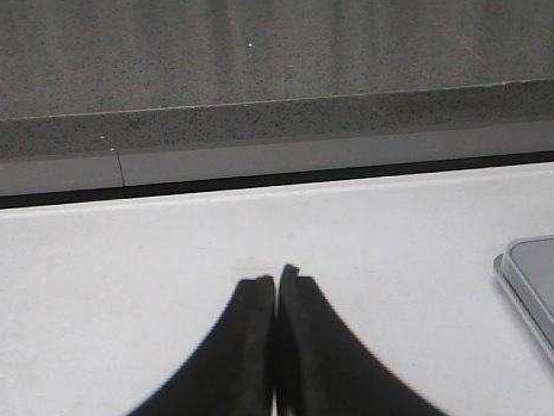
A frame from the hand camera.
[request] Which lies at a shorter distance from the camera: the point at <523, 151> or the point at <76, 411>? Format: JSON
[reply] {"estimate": "point at <76, 411>"}
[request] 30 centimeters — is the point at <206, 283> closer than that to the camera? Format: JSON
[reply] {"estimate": false}
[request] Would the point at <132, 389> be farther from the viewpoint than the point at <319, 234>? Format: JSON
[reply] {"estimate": false}
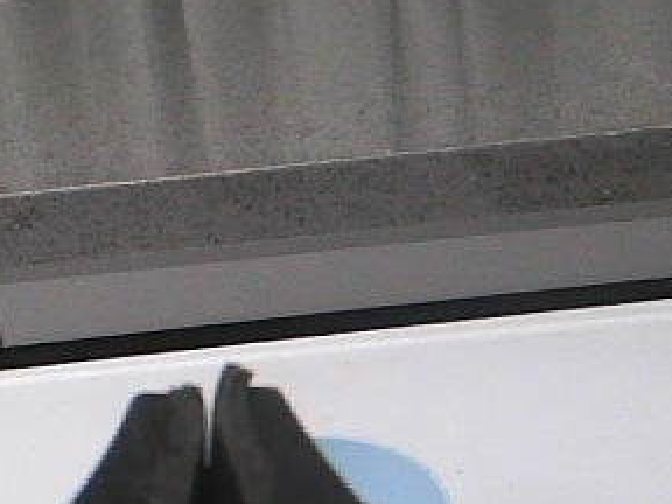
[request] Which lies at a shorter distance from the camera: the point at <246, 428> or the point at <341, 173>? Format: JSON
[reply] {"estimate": "point at <246, 428>"}
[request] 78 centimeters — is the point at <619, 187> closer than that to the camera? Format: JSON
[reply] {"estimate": true}
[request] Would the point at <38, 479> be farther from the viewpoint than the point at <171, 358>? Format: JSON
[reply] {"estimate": false}
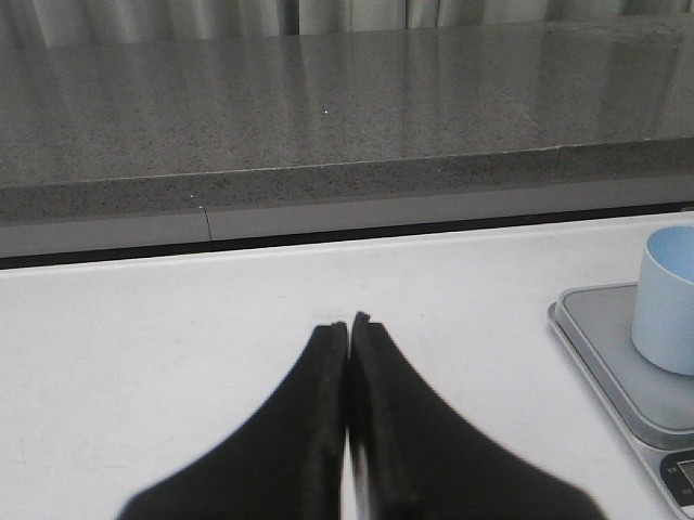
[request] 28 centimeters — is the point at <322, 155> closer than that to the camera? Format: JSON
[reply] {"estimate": false}
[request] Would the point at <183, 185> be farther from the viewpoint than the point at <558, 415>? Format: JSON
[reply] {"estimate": true}
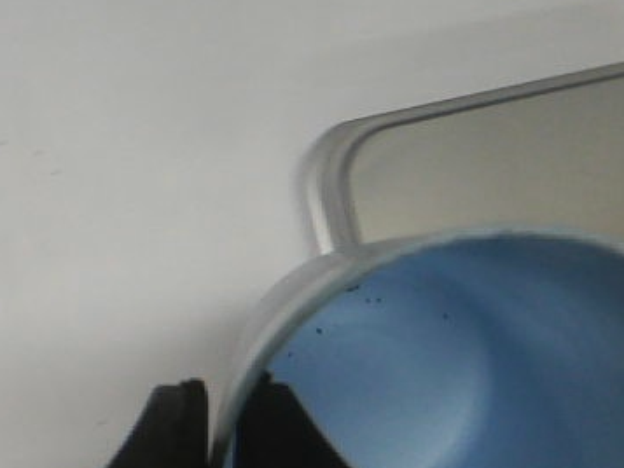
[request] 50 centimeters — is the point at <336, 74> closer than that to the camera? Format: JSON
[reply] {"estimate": true}
